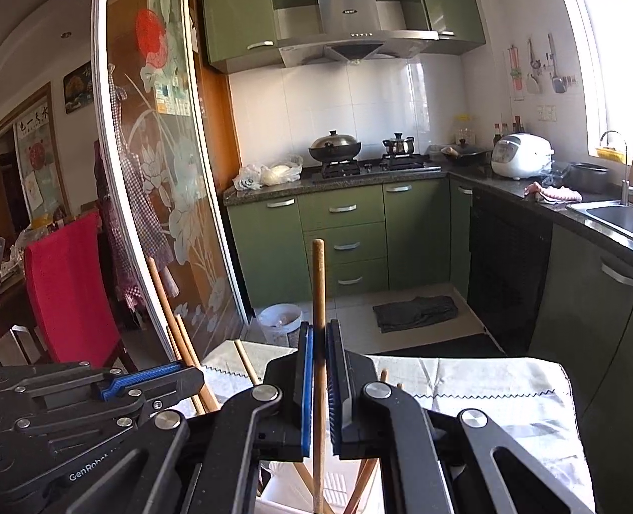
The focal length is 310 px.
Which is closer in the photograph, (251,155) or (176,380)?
(176,380)

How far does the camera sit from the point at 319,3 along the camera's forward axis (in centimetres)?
142.0

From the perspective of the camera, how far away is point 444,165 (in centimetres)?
170.2

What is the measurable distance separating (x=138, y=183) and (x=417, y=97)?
190.7 centimetres

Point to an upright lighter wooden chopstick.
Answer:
(318, 288)

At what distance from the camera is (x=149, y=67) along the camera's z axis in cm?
88.7

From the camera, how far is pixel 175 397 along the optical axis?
0.141m

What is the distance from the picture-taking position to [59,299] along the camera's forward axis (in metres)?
0.727

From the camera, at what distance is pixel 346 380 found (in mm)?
82

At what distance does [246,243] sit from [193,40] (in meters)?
1.227

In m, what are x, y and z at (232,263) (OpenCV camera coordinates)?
(-0.485, 0.036, 1.737)

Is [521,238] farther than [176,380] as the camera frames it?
Yes

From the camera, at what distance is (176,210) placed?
3.693 ft

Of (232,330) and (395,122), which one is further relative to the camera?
(395,122)

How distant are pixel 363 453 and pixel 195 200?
4.688 ft

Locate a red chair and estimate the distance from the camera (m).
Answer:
(65, 292), 0.765 m

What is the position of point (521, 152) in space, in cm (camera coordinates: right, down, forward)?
(93.1, -47.7, 111.8)

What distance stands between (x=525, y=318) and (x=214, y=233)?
151.3cm

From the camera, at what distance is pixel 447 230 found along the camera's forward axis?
1.711 m
